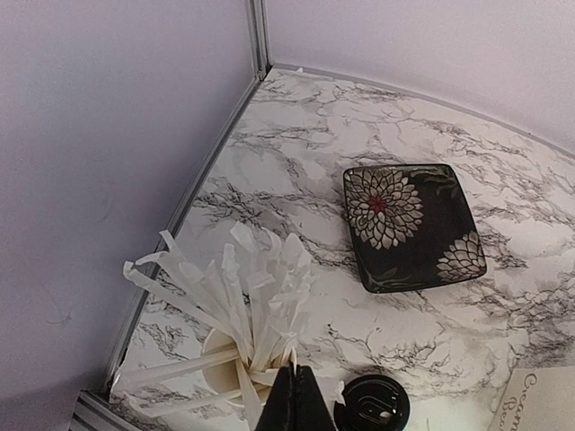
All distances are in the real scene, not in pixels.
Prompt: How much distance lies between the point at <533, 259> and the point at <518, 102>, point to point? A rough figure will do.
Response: 347 mm

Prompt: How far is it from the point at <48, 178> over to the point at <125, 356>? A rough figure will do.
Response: 260 mm

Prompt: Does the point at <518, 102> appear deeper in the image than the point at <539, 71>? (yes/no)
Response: yes

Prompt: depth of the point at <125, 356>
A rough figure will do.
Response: 353 mm

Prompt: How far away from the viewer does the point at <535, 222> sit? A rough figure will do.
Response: 422 mm

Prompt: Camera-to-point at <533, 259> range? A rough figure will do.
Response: 391 mm

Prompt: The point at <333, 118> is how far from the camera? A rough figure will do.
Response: 531 mm

